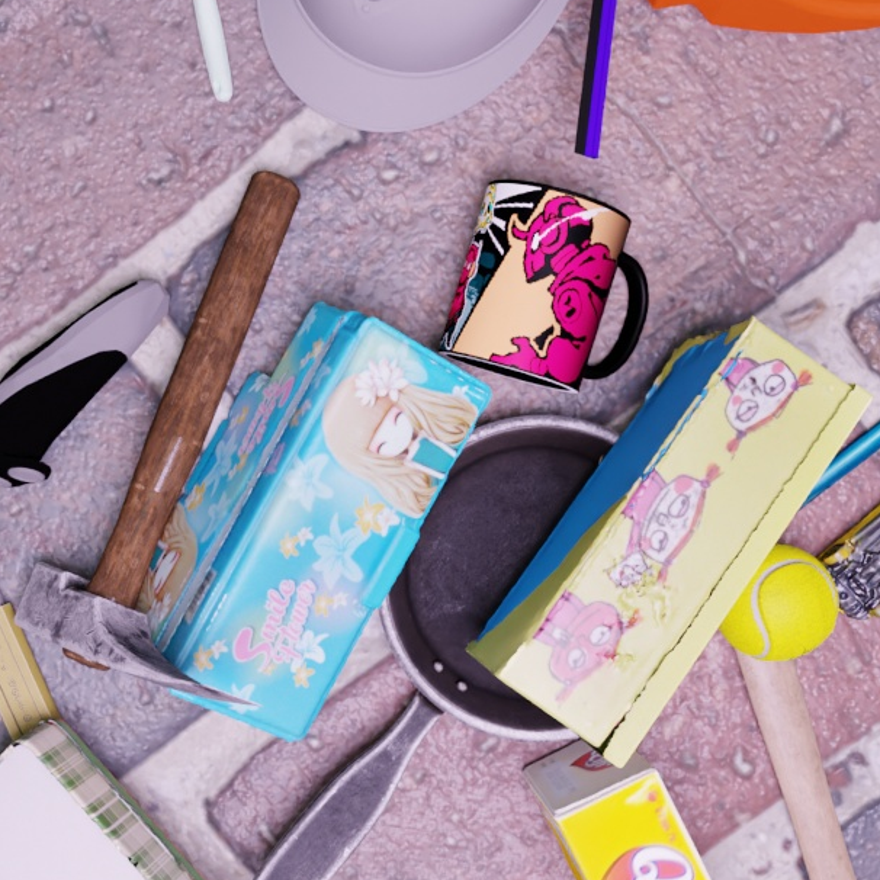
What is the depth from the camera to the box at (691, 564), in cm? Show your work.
Edge pixels: (793, 345), (543, 712)
Real span across the line of sight ≈ 23.1 cm
Span in the image = √((793 − 543)² + (712 − 345)²) = 444 px
Focal length ≈ 1330 px
Distance from the camera = focal length × real span ÷ span in the image = 1330 × 23.1 ÷ 444 = 69.2 cm
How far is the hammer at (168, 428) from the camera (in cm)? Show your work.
Edge pixels: (259, 172), (110, 668)
Real span across the line of sight ≈ 28.1 cm
Span in the image = √((259 − 110)² + (668 − 172)²) = 518 px
Distance from the camera = focal length × real span ÷ span in the image = 1330 × 28.1 ÷ 518 = 72.1 cm
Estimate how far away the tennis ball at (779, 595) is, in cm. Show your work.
Edge pixels: (812, 555), (744, 655)
Real span across the line of sight ≈ 6.7 cm
Span in the image = √((812 − 744)² + (655 − 555)²) = 121 px
Distance from the camera = focal length × real span ÷ span in the image = 1330 × 6.7 ÷ 121 = 73.6 cm
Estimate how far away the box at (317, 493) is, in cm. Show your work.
Edge pixels: (400, 330), (195, 704)
Real span across the line of sight ≈ 24.4 cm
Span in the image = √((400 − 195)² + (704 − 330)²) = 426 px
Distance from the camera = focal length × real span ÷ span in the image = 1330 × 24.4 ÷ 426 = 76.2 cm
